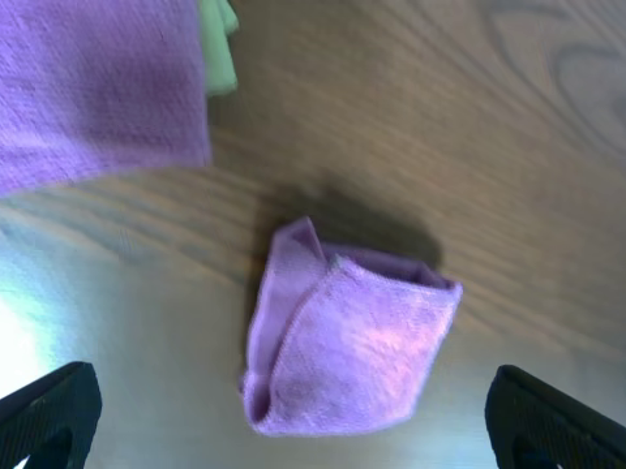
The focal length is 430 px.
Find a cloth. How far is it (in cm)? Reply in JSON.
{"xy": [356, 306], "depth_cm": 24.1}
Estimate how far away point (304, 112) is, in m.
0.276
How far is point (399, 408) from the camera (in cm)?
29.2
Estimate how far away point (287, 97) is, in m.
0.270
